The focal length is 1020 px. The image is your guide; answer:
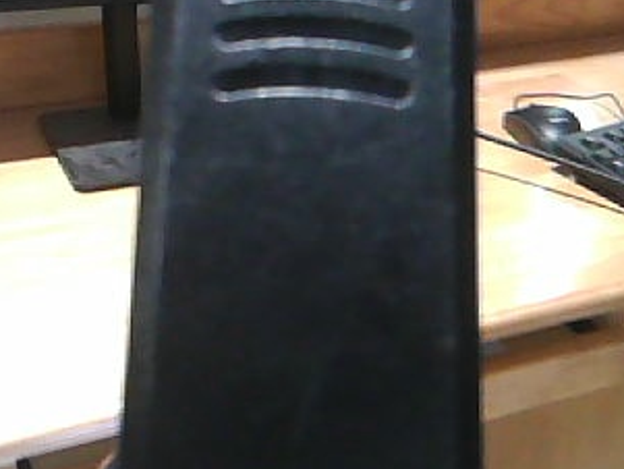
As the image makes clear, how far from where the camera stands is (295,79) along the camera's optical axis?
10.5cm

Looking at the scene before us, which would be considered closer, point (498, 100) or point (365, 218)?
point (365, 218)

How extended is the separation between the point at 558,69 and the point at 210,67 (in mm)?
1235

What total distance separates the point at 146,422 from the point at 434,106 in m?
0.043

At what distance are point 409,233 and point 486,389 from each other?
0.740 metres

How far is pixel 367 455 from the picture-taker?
0.312 feet

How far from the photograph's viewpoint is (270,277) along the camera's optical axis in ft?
0.325

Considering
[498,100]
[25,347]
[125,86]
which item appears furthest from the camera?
[498,100]

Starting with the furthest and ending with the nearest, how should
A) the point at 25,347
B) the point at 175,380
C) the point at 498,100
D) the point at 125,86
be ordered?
1. the point at 498,100
2. the point at 125,86
3. the point at 25,347
4. the point at 175,380

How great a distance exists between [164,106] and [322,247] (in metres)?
0.022

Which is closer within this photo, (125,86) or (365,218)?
(365,218)

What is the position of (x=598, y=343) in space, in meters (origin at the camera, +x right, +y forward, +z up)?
(0.240, 0.864, -0.092)

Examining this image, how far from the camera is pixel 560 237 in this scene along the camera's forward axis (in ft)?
2.943

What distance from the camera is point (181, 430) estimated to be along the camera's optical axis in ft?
0.312

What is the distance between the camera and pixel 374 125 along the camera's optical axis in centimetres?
10.4

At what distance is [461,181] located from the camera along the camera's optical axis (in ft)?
0.337

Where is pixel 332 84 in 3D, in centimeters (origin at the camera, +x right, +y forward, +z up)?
(0.2, 10.5, 1.5)

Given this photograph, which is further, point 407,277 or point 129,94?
point 129,94

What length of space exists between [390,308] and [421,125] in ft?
0.064

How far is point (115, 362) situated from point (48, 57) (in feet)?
1.629

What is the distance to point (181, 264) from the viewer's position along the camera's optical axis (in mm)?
99

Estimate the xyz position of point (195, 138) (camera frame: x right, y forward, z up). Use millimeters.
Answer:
(-12, 103, 10)

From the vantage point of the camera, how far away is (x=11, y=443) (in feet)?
2.071
